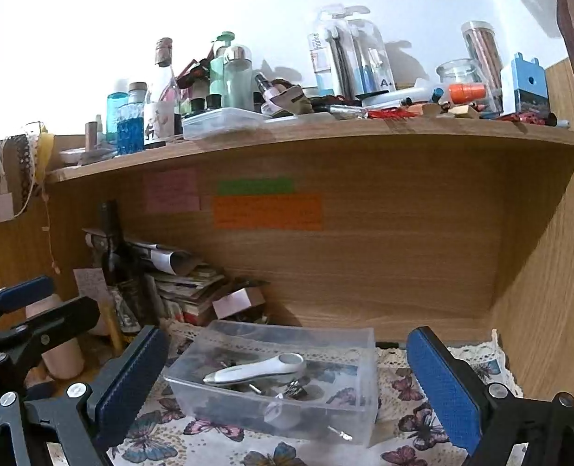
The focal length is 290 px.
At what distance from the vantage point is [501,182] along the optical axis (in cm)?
36.7

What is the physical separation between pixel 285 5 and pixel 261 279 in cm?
53.6

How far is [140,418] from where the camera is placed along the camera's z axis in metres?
0.294

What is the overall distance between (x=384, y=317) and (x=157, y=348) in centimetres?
46.0

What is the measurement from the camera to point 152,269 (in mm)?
475

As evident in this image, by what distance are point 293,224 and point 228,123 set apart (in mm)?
275

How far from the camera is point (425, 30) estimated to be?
1.183ft

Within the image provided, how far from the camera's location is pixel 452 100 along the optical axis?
22.2 cm

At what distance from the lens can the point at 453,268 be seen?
0.426 meters

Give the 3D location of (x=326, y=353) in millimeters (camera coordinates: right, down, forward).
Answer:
(65, 197, 440)

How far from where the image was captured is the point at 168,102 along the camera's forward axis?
1.048ft

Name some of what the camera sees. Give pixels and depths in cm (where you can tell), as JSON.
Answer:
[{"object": "wooden shelf", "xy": [316, 130], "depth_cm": 23.9}, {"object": "dark wine bottle", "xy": [112, 245], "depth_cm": 40.4}, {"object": "clear plastic box", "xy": [353, 411]}]

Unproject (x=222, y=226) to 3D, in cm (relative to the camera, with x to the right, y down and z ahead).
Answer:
(-12.2, -1.4, 53.7)

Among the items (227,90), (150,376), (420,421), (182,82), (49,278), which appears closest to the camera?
(150,376)

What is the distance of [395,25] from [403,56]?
2.59 inches

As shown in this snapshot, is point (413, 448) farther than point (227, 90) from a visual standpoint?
No

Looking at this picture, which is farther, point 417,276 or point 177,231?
point 177,231

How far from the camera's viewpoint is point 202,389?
0.285 meters
